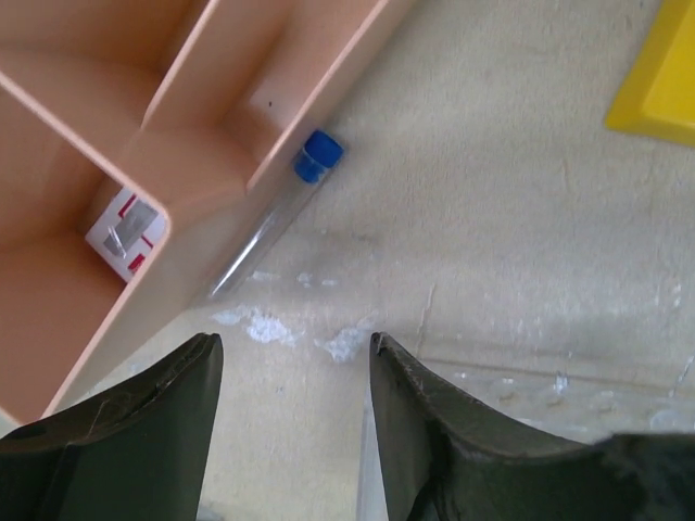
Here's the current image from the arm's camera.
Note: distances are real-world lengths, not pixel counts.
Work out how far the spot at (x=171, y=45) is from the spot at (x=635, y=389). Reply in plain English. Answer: That's roughly 21.8 centimetres.
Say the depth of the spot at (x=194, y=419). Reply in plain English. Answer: Looks like 11.1 centimetres.
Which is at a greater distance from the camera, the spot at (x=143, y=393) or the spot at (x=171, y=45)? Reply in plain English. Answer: The spot at (x=171, y=45) is the farther one.
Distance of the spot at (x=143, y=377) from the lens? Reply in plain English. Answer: The camera is 10.0 centimetres from the spot at (x=143, y=377).
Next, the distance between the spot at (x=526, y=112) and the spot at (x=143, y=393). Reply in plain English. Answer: It comes to 14.8 centimetres.
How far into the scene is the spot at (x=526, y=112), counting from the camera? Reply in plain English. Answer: Its depth is about 16.4 centimetres.
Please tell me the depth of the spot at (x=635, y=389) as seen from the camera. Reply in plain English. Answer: Depth: 18.7 centimetres.
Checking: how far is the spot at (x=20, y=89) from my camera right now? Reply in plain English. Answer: 9.5 centimetres or so.
